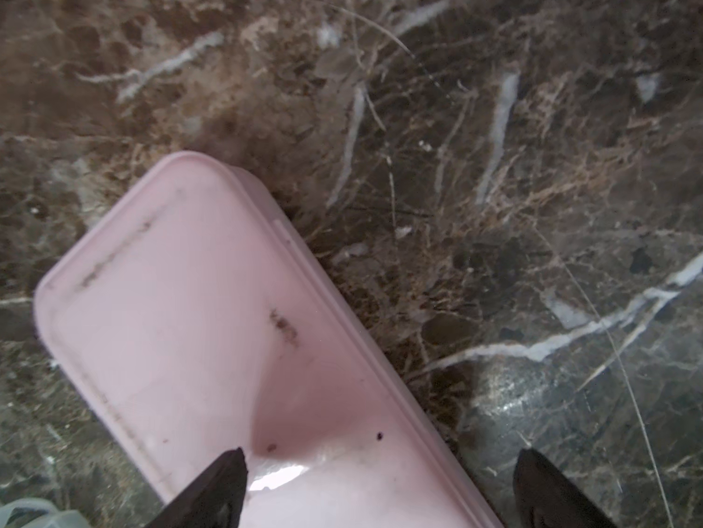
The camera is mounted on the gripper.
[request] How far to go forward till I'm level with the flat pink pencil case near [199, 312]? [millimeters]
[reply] ~27 mm.
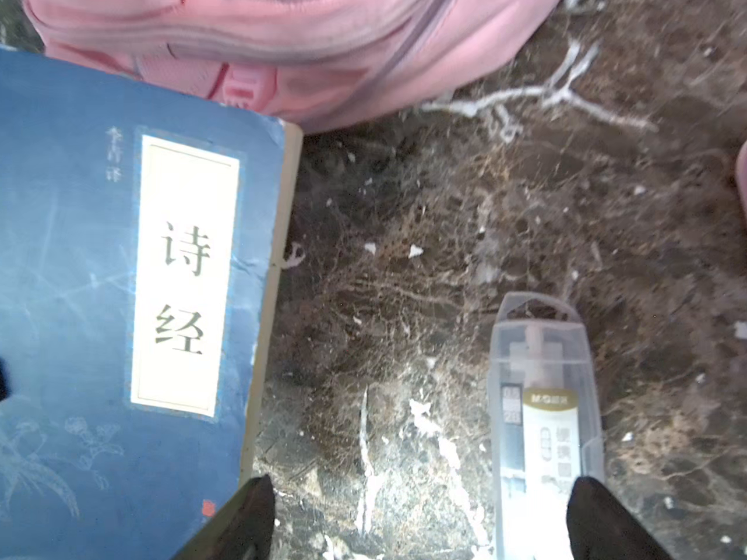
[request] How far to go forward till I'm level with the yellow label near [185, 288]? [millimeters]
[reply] ~59 mm.
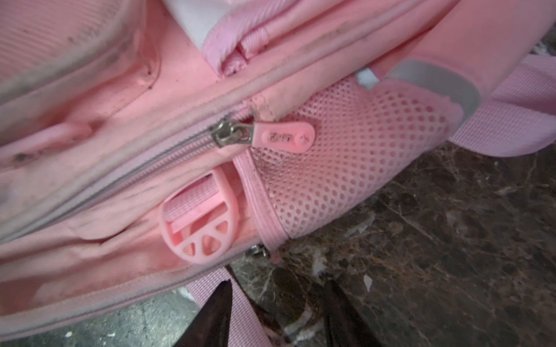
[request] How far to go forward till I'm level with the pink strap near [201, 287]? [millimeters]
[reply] ~18 mm.
